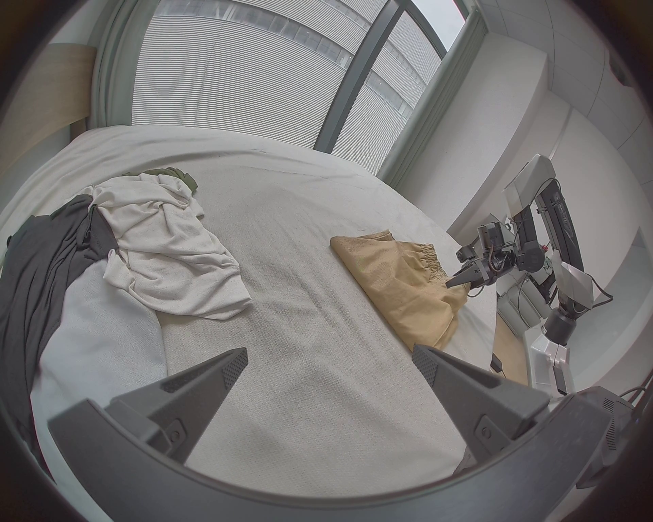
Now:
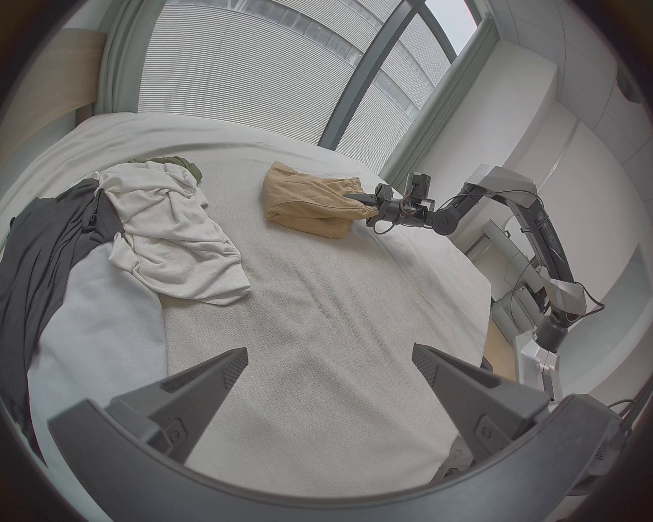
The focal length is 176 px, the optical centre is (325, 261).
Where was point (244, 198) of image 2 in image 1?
[241, 206]
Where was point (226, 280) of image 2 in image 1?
[225, 293]
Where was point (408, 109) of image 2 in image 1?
[401, 108]
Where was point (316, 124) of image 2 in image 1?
[310, 128]
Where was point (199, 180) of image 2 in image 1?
[194, 190]
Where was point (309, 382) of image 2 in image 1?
[317, 396]
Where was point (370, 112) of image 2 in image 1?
[364, 113]
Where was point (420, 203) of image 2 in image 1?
moved
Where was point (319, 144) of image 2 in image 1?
[315, 147]
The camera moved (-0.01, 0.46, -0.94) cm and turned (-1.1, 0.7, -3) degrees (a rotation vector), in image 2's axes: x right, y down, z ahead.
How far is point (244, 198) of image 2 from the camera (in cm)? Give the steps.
Match in image 1: (241, 206)
Lens distortion: too large to triangulate
Depth ≈ 31.2 cm
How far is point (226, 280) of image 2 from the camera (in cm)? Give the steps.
Match in image 1: (225, 293)
Lens distortion: too large to triangulate
Depth ≈ 18.4 cm
